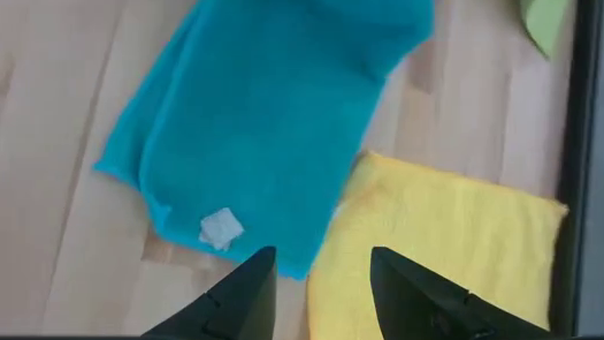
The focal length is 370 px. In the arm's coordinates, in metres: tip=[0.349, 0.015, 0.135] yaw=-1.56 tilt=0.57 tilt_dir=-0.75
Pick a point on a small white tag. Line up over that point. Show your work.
Small white tag: at (222, 228)
Spot straight below the gripper: (216, 234)
Error right in the picture ≈ 0.005 m
Error up in the picture ≈ 0.003 m
Picture right, in the arm's axes = (cos(yaw), sin(yaw)) = (cos(-1.56), sin(-1.56)) = (0.011, -1.000)
Picture up, in the arm's axes = (-sin(yaw), cos(yaw)) = (1.000, 0.011)
Move = error right · picture right + error up · picture up = 0.005 · (0.011, -1.000) + 0.003 · (1.000, 0.011) = (0.003, -0.005) m
Target = tip + move = (0.349, 0.015) + (0.003, -0.005) = (0.352, 0.010) m
Distance to move = √(0.003² + (-0.005)²) = 0.006 m
Lined up before moving (within 0.02 m)? 0.006 < 0.02, so yes
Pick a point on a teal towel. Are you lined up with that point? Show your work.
Teal towel: at (245, 118)
Spot straight below the gripper: (216, 234)
Error right in the picture ≈ 0.021 m
Error up in the picture ≈ 0.078 m
Picture right, in the arm's axes = (cos(yaw), sin(yaw)) = (cos(-1.56), sin(-1.56)) = (0.011, -1.000)
Picture up, in the arm's axes = (-sin(yaw), cos(yaw)) = (1.000, 0.011)
Move = error right · picture right + error up · picture up = 0.021 · (0.011, -1.000) + 0.078 · (1.000, 0.011) = (0.078, -0.020) m
Target = tip + move = (0.349, 0.015) + (0.078, -0.020) = (0.427, -0.005) m
Distance to move = √(0.078² + (-0.020)²) = 0.081 m
Lined up (within 0.02 m)? 0.081 ≥ 0.02, so no
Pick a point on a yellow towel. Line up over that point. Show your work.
Yellow towel: at (475, 228)
Spot straight below the gripper: (216, 234)
Error right in the picture ≈ 0.246 m
Error up in the picture ≈ -0.001 m
Picture right, in the arm's axes = (cos(yaw), sin(yaw)) = (cos(-1.56), sin(-1.56)) = (0.011, -1.000)
Picture up, in the arm's axes = (-sin(yaw), cos(yaw)) = (1.000, 0.011)
Move = error right · picture right + error up · picture up = 0.246 · (0.011, -1.000) + (-0.001) · (1.000, 0.011) = (0.002, -0.246) m
Target = tip + move = (0.349, 0.015) + (0.002, -0.246) = (0.351, -0.231) m
Distance to move = √(0.002² + (-0.246)²) = 0.246 m
Lined up before moving (within 0.02 m)? 0.246 ≥ 0.02, so no
